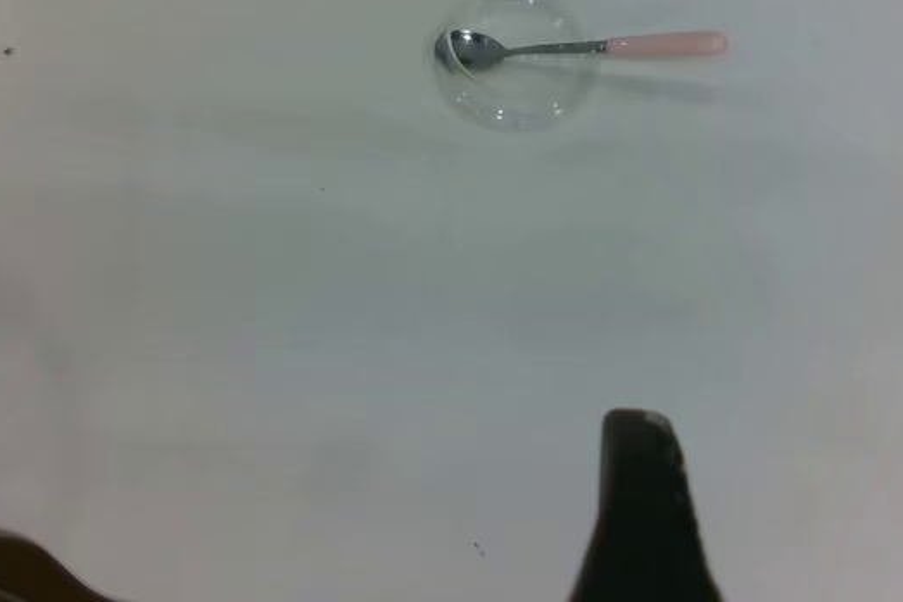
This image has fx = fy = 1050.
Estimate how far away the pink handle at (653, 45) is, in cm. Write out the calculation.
Physical size ≈ 6.1 cm
Opposite edges: (606, 48), (727, 42)
Size in pixels = √((727 − 606)² + (48 − 42)²) = 121 px
Depth = focal length × physical size / size in pixels = 1050 × 6.1 / 121 = 52.9 cm
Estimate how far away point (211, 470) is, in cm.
44.8
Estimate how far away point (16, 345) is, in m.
0.470
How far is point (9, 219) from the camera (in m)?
0.498
